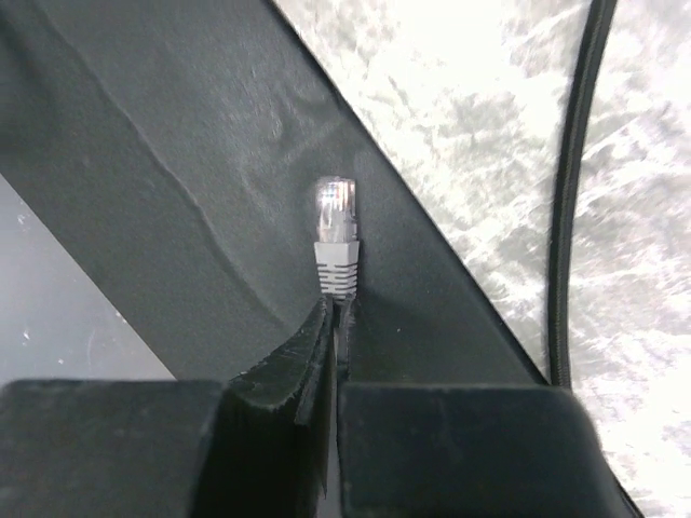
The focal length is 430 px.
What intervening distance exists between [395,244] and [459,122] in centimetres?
4.6

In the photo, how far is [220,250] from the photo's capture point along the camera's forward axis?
0.16 m

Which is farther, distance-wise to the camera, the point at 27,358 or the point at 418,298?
the point at 27,358

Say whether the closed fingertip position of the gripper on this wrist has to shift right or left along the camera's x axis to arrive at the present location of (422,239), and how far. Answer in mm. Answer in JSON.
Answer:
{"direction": "right", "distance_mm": 30}

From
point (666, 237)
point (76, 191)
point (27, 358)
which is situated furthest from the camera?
point (27, 358)

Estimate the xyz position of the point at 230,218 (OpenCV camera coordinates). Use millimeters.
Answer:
(-45, -14, 155)

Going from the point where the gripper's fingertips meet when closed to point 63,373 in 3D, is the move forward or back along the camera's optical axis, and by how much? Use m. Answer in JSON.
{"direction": "forward", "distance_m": 0.030}

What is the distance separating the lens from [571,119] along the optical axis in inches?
5.28

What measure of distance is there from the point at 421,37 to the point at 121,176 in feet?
0.38

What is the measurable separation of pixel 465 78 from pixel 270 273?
0.10m

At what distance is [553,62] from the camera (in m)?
0.13

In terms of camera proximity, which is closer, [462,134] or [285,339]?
[462,134]

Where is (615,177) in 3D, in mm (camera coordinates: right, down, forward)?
(86, -26, 137)

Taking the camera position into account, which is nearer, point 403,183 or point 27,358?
point 403,183

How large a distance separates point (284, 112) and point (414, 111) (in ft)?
0.14

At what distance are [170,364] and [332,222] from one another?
0.296 feet

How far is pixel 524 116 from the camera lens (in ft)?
0.45

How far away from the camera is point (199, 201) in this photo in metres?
0.15

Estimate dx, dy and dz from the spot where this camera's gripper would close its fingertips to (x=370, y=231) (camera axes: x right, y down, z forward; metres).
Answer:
(0.011, -0.027, 0.002)

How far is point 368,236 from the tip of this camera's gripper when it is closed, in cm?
2.8

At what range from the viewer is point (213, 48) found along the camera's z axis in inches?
5.64

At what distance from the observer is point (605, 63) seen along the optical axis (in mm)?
130

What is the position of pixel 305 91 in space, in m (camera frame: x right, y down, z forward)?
(-0.016, -0.056, 0.144)

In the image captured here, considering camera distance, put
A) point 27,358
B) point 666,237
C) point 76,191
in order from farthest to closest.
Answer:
1. point 27,358
2. point 76,191
3. point 666,237

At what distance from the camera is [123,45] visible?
14.6 cm

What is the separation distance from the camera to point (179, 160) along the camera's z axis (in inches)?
6.00
